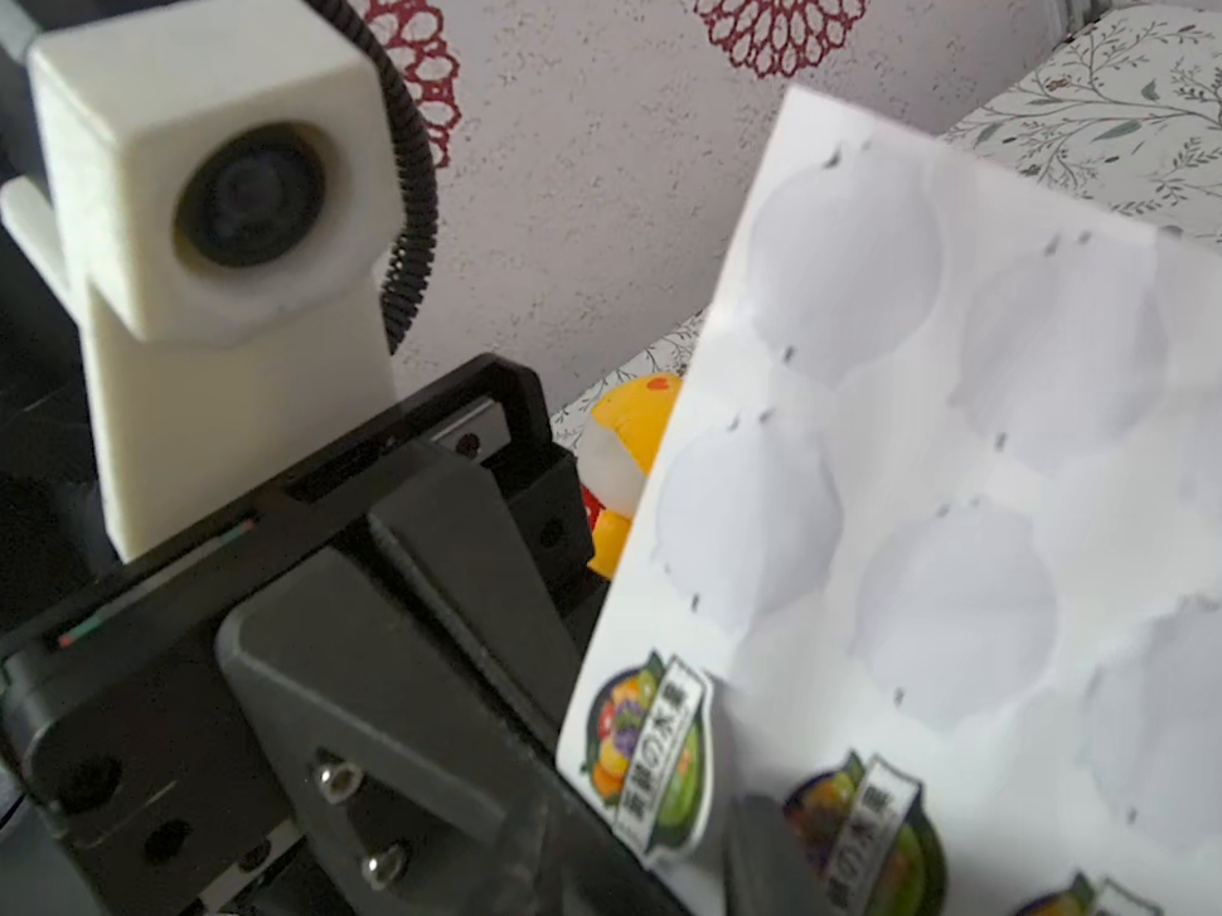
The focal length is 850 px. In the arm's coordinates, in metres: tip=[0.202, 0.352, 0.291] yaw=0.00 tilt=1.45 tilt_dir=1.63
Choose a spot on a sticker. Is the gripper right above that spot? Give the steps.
Sticker: pixel (867, 835)
Going straight down, the gripper lands at: (658, 860)
Offset right in the image ≈ 0.025 m
Offset up in the image ≈ -0.003 m
Image right, in the arm's axes = (cos(yaw), sin(yaw)) = (cos(0.00), sin(0.00)) = (1.000, 0.000)
Image up, in the arm's axes = (-sin(yaw), cos(yaw)) = (0.000, 1.000)
Move = offset right · image right + offset up · image up = 0.025 · (1.000, 0.000) + (-0.003) · (0.000, 1.000) = (0.025, -0.003) m
Goal = tip + move = (0.202, 0.352) + (0.025, -0.003) = (0.227, 0.349) m
Length of the move = √(0.025² + (-0.003)²) = 0.025 m
Lined up (within 0.02 m)? 0.025 ≥ 0.02, so no
